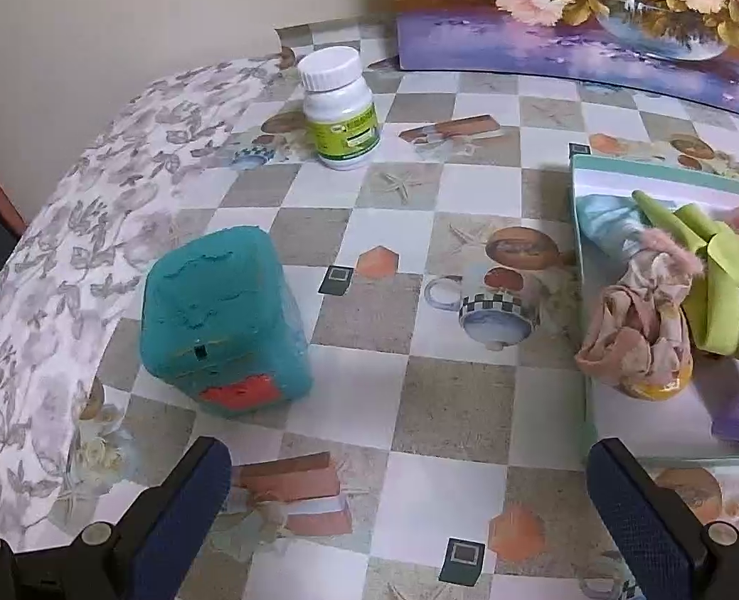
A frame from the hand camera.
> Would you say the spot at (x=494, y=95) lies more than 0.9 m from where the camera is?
No.
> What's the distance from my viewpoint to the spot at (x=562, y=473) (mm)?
208 mm.
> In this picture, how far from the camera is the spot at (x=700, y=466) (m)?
0.183 m.
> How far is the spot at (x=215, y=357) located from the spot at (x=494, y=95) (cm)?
38.3 cm.
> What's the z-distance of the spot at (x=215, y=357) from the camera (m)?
0.195 m.
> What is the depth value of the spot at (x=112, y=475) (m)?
0.253 m.
